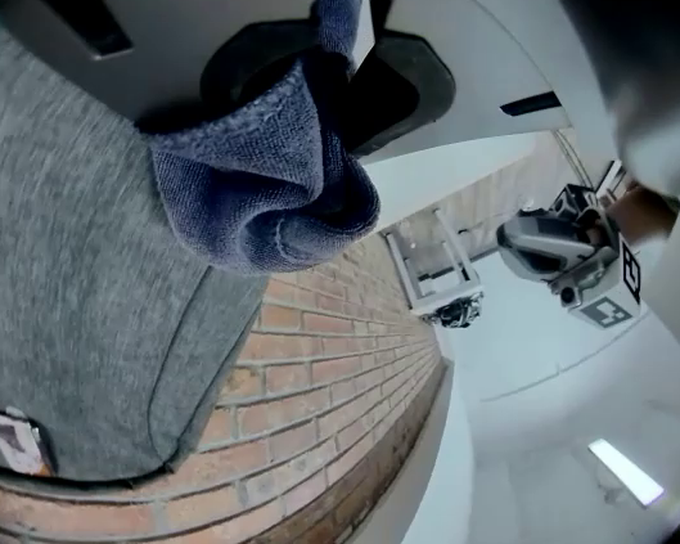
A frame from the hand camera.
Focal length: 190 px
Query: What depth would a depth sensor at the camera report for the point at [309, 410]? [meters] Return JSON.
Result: {"answer_m": 0.350}
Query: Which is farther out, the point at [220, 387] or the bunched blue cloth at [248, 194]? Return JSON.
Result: {"answer": "point at [220, 387]"}
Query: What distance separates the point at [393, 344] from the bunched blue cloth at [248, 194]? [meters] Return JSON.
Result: {"answer_m": 0.986}
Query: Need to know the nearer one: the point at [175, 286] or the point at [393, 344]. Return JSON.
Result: {"answer": "point at [175, 286]"}
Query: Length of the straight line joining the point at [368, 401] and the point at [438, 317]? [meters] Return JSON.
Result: {"answer_m": 1.485}
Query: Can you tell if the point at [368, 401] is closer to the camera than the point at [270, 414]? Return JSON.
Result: {"answer": false}
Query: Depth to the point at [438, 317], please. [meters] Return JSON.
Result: {"answer_m": 1.760}
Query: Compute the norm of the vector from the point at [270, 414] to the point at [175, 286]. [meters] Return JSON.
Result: {"answer_m": 0.318}
